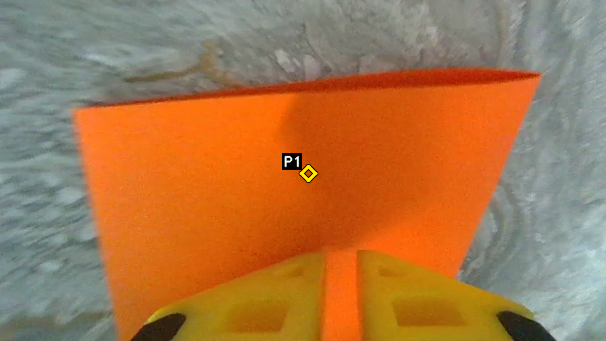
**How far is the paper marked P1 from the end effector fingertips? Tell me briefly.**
Right now, the paper marked P1 is 0.028 meters from the gripper tips.

